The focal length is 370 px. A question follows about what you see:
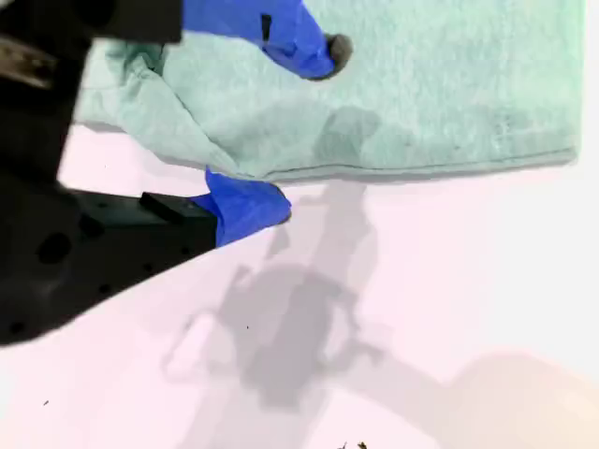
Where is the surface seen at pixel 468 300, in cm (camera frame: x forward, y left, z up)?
(10.2, -4.6, -2.0)

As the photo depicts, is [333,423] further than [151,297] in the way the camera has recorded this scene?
No

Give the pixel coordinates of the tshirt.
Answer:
[421,103]

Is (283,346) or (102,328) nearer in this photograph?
(283,346)

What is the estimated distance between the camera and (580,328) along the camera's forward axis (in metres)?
0.091

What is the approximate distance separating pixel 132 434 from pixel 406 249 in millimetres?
137

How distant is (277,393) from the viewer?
0.408ft

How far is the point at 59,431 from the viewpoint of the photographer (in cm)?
17.9

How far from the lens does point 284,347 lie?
126 millimetres

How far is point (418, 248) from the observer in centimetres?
11.0

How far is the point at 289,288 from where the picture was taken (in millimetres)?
130

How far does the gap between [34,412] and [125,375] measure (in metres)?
0.078

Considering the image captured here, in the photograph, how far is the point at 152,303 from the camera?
0.165 metres

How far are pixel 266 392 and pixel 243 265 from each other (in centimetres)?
4.7

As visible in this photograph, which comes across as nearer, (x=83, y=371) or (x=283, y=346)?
(x=283, y=346)

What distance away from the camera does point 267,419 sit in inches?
4.91

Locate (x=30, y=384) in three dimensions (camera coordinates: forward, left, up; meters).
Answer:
(0.202, 0.150, -0.086)

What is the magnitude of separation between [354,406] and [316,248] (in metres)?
0.051
